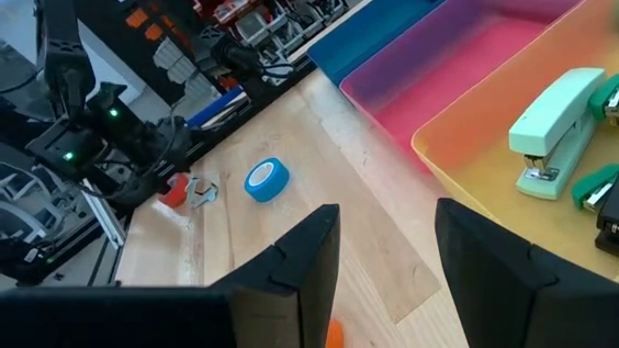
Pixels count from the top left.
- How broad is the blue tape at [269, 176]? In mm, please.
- 60 mm
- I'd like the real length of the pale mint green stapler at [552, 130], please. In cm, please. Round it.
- 12 cm
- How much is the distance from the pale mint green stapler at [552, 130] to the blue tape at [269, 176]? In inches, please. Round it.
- 14 in
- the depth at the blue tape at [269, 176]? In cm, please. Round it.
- 49 cm
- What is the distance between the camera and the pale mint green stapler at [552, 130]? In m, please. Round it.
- 0.25 m
